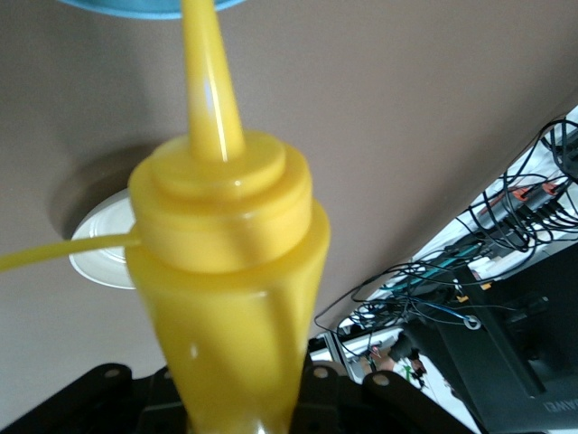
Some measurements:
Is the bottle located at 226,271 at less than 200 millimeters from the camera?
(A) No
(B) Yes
B

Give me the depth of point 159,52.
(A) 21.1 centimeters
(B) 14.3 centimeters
A

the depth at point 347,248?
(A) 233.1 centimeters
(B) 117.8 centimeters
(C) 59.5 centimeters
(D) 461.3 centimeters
C

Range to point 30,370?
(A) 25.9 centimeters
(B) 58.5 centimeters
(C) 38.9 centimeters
B

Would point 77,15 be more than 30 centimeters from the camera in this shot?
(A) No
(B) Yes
A

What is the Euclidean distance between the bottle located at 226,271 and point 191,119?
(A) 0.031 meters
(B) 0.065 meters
A

